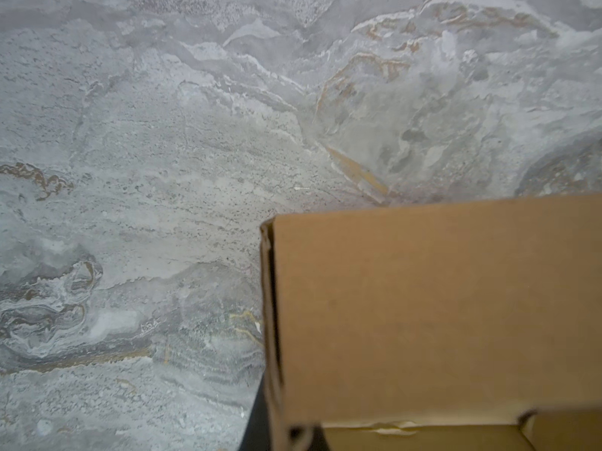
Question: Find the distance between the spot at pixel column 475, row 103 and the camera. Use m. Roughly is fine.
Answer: 0.17

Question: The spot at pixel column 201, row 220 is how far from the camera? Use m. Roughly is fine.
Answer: 0.16

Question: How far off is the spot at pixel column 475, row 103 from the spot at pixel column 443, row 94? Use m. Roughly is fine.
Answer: 0.02

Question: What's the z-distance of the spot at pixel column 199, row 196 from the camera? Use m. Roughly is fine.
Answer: 0.16

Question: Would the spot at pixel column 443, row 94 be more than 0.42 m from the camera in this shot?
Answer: No

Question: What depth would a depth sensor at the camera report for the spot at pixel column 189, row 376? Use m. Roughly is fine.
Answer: 0.16

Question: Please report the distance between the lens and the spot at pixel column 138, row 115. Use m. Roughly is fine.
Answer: 0.17

